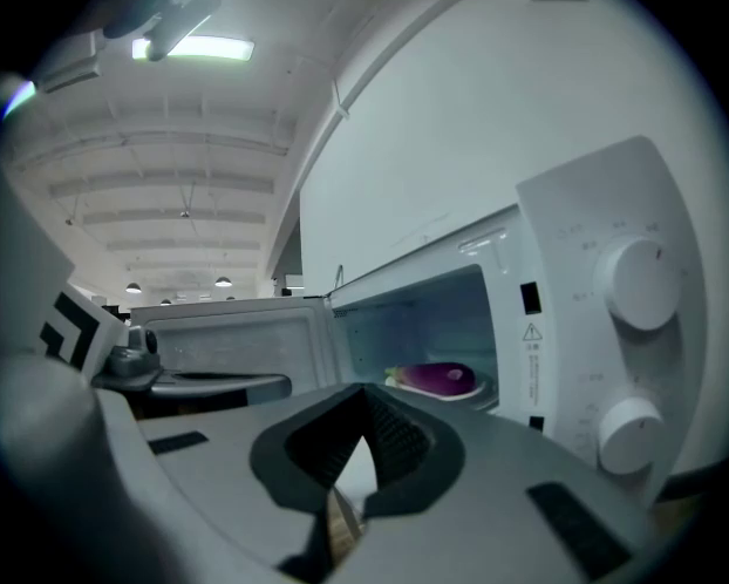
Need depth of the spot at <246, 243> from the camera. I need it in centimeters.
I'd estimate 494.7 cm.
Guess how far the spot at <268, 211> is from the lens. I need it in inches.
142.7 in or so.
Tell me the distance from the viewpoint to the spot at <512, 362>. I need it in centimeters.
Looks like 10.1 cm.
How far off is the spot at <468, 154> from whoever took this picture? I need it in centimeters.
39.7 cm, roughly.
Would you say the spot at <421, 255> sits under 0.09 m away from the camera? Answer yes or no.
no
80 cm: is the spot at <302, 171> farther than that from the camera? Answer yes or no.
yes
